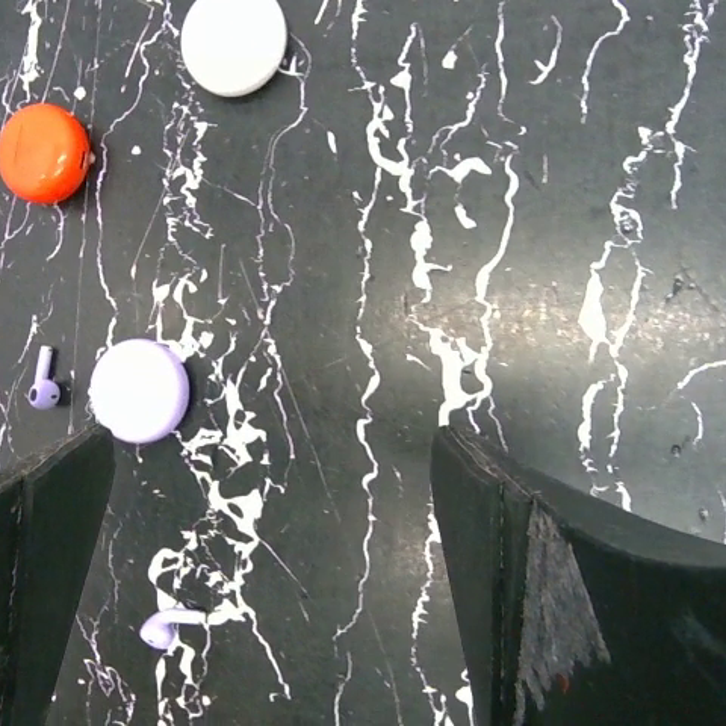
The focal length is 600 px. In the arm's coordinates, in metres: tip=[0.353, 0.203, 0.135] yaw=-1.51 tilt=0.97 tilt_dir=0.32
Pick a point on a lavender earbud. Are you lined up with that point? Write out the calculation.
Lavender earbud: pixel (46, 392)
Spot straight below the gripper: (374, 417)
Error right in the image ~ -0.166 m
Error up in the image ~ 0.012 m
Image right, in the arm's axes = (cos(yaw), sin(yaw)) = (cos(-1.51), sin(-1.51)) = (0.061, -0.998)
Image up, in the arm's axes = (-sin(yaw), cos(yaw)) = (0.998, 0.061)
Move = error right * image right + error up * image up = -0.166 * (0.061, -0.998) + 0.012 * (0.998, 0.061) = (0.002, 0.166) m
Goal = tip + move = (0.353, 0.203) + (0.002, 0.166) = (0.355, 0.369) m
Distance to move = sqrt(0.002**2 + 0.166**2) = 0.166 m
Lined up (within 0.02 m)? 0.166 >= 0.02, so no
